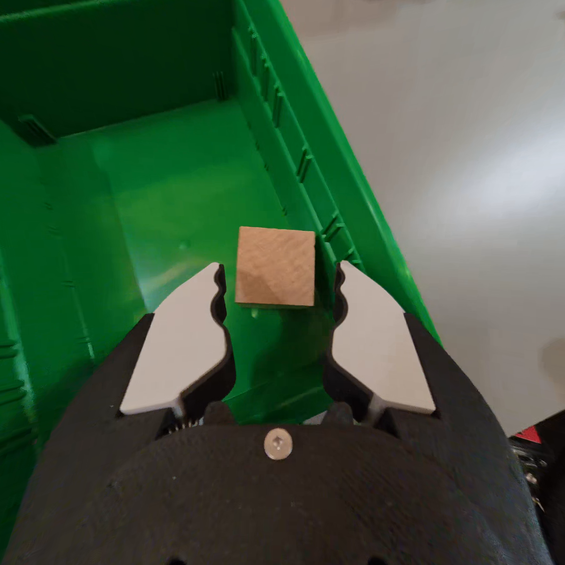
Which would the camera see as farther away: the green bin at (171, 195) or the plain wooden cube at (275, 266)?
The green bin
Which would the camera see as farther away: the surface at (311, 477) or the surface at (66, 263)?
The surface at (66, 263)
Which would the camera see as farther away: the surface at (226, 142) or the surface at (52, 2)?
The surface at (226, 142)
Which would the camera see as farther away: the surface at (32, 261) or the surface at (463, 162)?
The surface at (463, 162)
